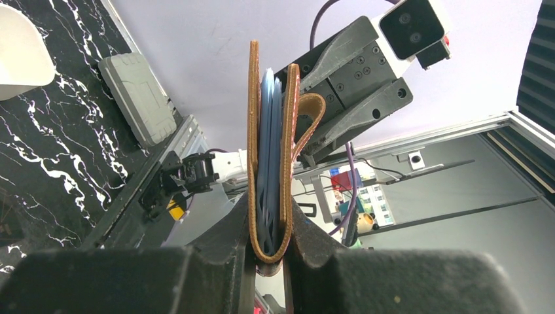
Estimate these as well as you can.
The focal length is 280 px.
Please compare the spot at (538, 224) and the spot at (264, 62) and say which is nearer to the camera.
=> the spot at (264, 62)
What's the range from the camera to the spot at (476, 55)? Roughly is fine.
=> roughly 746 mm
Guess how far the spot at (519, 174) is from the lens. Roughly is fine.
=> roughly 2966 mm
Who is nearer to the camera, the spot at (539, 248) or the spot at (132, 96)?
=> the spot at (132, 96)
